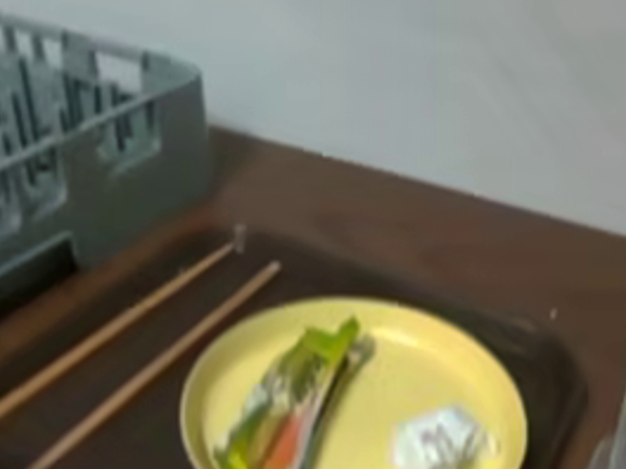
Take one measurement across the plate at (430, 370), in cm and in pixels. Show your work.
Real size ≈ 18.2 cm
Edges: (183, 427), (525, 427)
Size in pixels = 525 − 183 = 342 px
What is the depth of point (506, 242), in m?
0.59
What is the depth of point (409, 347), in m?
0.48
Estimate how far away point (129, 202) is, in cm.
57.7
